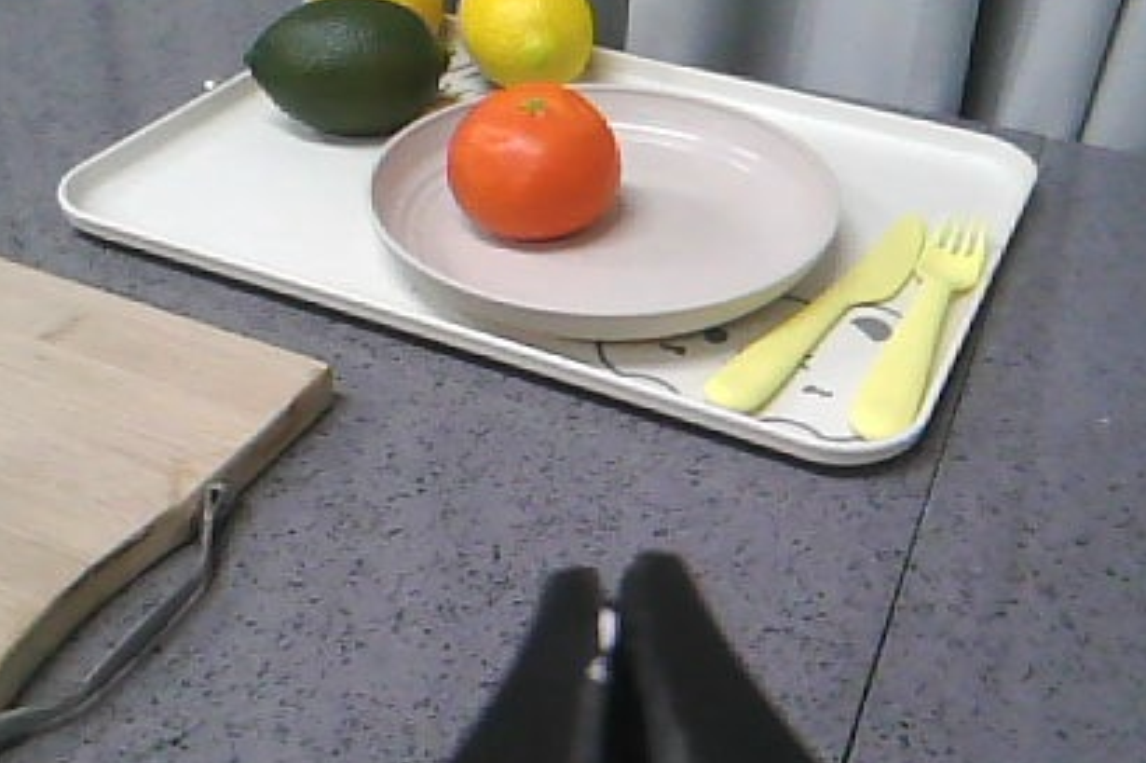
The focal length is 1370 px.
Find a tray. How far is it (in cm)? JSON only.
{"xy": [219, 188], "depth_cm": 60.9}
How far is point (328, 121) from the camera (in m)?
0.64
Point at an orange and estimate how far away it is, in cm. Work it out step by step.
Location: (532, 155)
Edges: (448, 162), (619, 162)
Span in the image = 619 − 448 = 171 px
True span ≈ 7.0 cm
Depth = focal length × true span ÷ span in the image = 1370 × 7.0 ÷ 171 = 56.1 cm
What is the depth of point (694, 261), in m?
0.58
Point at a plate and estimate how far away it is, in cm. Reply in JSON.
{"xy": [722, 216], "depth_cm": 60.9}
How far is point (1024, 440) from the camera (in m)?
0.49
